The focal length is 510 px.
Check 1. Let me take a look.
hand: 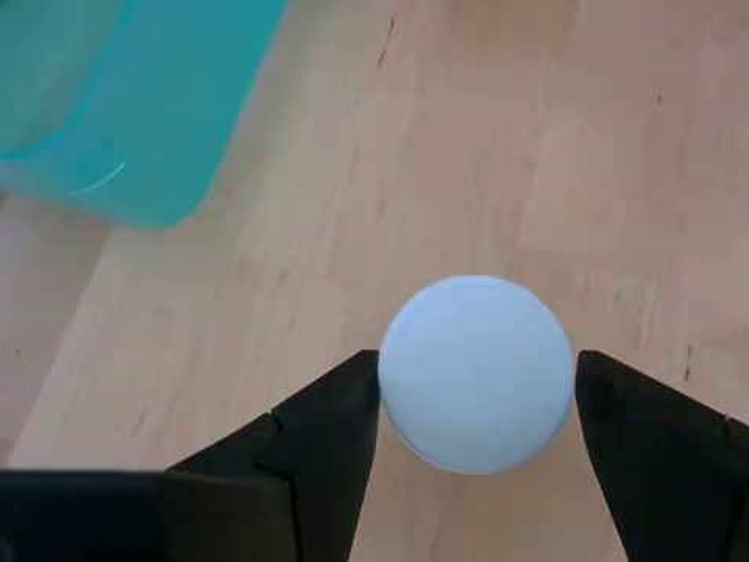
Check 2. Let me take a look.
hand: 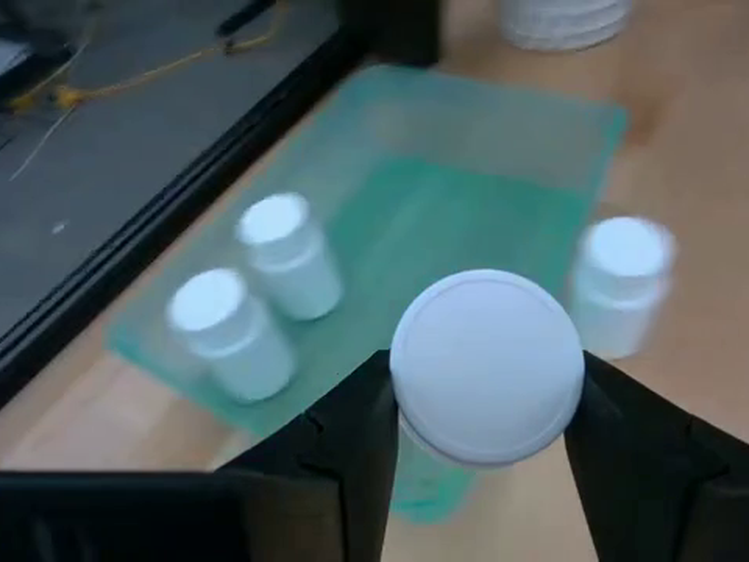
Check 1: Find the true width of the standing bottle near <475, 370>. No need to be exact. Around 4 cm.
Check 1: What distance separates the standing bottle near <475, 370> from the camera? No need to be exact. Around 10 cm.
